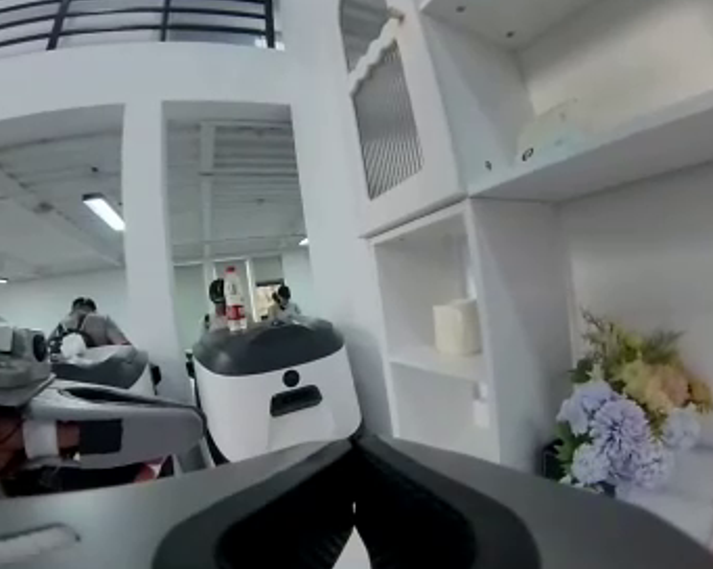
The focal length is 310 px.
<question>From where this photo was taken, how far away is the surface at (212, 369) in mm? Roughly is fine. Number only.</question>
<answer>909</answer>
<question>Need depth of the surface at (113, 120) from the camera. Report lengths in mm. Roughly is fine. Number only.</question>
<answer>1459</answer>
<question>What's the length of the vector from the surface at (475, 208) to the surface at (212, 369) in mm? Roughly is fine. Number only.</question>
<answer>867</answer>
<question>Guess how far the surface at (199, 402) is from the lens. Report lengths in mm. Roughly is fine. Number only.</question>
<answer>983</answer>
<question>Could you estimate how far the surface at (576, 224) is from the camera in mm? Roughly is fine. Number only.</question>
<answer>480</answer>
